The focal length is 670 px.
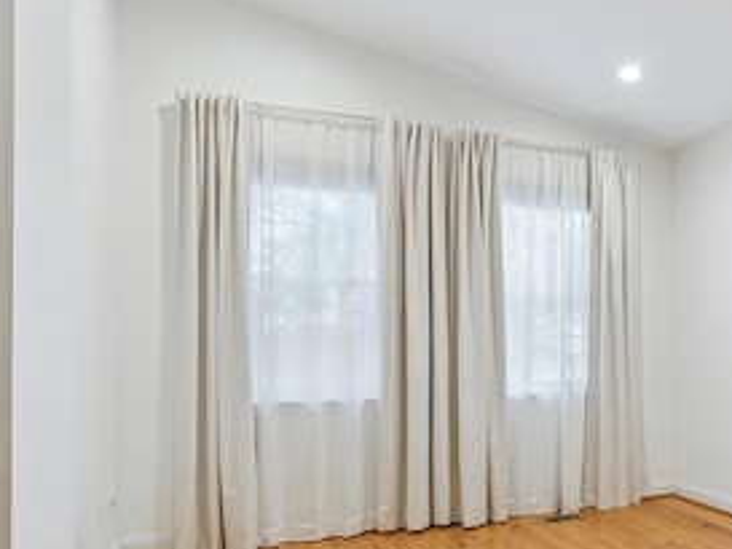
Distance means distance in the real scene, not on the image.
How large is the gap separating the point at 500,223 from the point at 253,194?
138 cm

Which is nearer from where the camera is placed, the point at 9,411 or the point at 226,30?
the point at 9,411

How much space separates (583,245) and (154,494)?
9.29 feet

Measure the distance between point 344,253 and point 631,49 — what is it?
6.29ft

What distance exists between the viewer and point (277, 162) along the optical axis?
13.1 feet

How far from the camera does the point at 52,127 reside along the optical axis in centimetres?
209

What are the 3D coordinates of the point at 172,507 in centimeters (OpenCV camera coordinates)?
(-90, 119, 365)

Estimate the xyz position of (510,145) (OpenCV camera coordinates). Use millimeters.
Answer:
(946, -798, 4227)

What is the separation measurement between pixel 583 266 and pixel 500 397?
1.05 metres

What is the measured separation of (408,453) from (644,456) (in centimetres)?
165

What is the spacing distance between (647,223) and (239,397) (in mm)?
2842

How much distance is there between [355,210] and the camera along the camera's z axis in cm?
402

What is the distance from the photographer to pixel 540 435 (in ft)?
13.4

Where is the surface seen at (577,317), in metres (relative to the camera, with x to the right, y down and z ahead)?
(1.39, 0.28, 4.16)

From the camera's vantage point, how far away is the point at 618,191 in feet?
14.0

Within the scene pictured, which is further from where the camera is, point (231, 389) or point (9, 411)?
point (231, 389)

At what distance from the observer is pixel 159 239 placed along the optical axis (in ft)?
12.9

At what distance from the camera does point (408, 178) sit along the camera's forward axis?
401cm

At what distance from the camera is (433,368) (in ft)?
12.8

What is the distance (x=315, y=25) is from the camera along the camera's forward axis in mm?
4197
